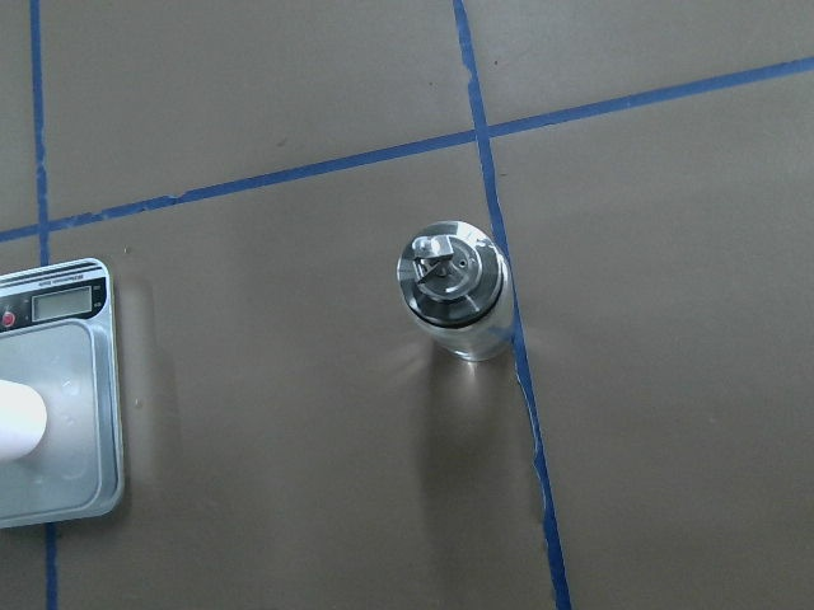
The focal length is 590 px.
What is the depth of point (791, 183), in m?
0.427
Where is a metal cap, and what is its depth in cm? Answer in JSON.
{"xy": [448, 272], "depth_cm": 28.0}
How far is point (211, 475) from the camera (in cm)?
46.2
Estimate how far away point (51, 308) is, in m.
0.487
